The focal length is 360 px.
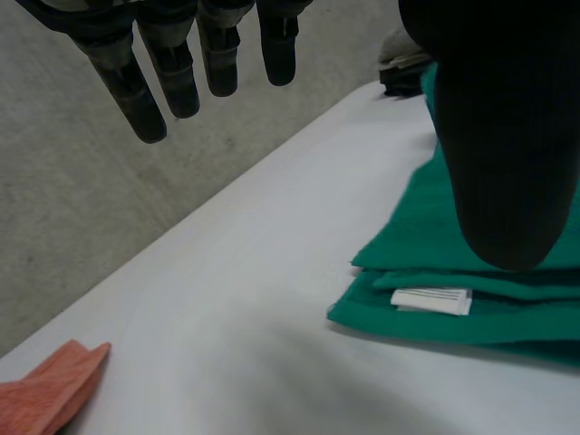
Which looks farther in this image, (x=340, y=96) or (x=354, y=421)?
(x=340, y=96)

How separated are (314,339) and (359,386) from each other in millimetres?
56

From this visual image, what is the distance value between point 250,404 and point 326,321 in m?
0.080

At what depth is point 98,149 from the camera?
618 mm

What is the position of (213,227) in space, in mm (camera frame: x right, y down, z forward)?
(-126, 12, 577)

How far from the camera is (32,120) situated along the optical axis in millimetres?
559

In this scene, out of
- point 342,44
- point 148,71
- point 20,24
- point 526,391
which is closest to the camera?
point 526,391

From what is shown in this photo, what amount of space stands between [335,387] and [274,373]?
52mm

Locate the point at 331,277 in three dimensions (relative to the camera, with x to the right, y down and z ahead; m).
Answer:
(0.036, 0.051, 0.317)

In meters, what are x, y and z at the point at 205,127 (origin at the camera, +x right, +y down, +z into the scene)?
(-0.177, -0.193, 0.734)

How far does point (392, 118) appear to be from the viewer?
1.975 feet

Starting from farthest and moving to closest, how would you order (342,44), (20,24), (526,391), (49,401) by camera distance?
(342,44)
(20,24)
(49,401)
(526,391)

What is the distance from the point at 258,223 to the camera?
0.497 m

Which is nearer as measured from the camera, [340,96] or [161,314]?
[161,314]

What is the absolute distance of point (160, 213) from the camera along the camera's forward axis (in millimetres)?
691

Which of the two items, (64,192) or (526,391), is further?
(64,192)

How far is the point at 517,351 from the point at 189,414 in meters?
0.220

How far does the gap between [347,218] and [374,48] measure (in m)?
0.823

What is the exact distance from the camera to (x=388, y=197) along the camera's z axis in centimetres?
38.6

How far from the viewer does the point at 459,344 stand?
0.208 metres

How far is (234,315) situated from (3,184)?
46.5 centimetres

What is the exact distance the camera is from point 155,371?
0.323m

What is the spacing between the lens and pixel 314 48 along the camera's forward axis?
889 millimetres
